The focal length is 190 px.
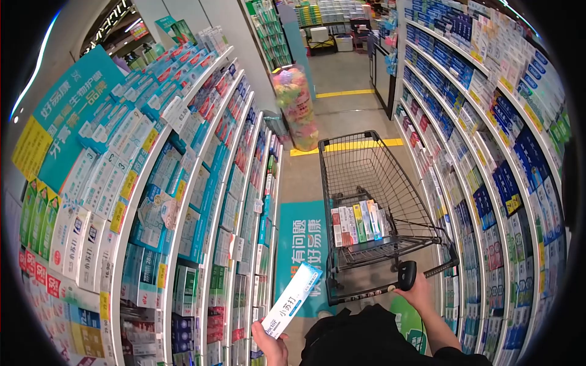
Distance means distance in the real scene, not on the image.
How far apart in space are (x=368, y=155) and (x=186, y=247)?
117.0 centimetres

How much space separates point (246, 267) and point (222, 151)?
2.442ft

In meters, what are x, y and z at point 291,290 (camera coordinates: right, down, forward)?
(-0.002, 0.254, 0.400)

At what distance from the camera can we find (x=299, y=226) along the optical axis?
1.653 meters

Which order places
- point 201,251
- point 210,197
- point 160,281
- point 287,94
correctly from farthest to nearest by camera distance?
point 287,94, point 210,197, point 201,251, point 160,281

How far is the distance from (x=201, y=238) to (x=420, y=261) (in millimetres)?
1496

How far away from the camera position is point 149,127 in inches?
19.99

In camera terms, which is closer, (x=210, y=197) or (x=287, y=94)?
(x=210, y=197)

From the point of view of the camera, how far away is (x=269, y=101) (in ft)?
5.560

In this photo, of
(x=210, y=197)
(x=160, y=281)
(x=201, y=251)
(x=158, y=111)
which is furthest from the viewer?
(x=210, y=197)

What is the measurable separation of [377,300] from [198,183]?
1.411 m

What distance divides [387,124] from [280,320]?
7.690 ft

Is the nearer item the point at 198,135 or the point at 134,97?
the point at 134,97

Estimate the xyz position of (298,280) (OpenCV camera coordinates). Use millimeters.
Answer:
(15, 232, 410)

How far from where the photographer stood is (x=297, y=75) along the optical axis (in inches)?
53.83

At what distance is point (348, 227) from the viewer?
1042mm

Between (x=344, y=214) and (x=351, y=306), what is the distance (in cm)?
79.8

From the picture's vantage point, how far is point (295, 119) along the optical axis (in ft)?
5.546

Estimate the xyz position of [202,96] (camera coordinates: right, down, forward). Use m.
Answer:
(-0.524, -0.516, 0.919)

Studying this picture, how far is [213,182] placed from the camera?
906 mm

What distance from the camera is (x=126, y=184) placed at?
1.311 ft

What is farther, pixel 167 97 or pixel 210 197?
pixel 210 197

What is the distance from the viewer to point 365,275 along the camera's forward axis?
1.291 m
